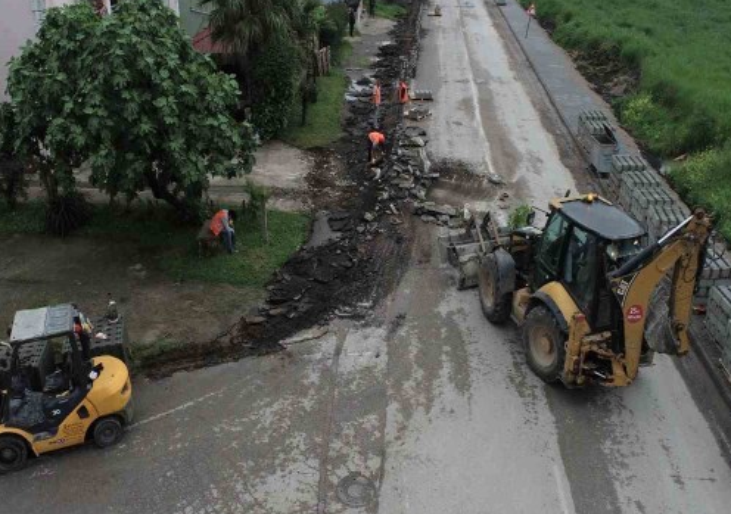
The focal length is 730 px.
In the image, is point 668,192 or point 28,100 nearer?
point 28,100

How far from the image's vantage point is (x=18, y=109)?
14.1 m

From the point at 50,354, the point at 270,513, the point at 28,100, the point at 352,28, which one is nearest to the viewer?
the point at 270,513

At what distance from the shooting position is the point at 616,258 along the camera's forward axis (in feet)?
33.6

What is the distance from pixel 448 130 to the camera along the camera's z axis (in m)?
24.0

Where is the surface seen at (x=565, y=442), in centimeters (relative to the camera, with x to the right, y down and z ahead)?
(286, 266, 1032)

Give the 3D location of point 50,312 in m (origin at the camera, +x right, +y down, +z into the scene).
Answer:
(-4.32, 0.77, 10.05)

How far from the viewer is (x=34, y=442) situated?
32.0 ft

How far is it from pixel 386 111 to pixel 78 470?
18.8m

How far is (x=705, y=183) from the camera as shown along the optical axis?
19129mm

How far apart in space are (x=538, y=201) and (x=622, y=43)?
58.4ft

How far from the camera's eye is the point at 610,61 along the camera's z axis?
32.5 m

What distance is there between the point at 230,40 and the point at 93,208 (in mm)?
7176

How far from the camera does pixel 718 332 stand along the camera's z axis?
12.0m

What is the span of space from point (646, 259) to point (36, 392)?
335 inches

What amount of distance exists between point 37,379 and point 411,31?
33.6 meters

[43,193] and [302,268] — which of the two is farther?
[43,193]

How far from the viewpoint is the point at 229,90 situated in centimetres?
1496

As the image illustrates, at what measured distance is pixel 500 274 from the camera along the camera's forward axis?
41.2 ft

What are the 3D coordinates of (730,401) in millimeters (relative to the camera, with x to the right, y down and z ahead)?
(5679, 2248, 11211)

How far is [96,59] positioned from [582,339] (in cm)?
985

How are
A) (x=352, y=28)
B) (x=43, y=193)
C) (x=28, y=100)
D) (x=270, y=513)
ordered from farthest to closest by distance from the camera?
(x=352, y=28) → (x=43, y=193) → (x=28, y=100) → (x=270, y=513)

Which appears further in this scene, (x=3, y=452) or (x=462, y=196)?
(x=462, y=196)
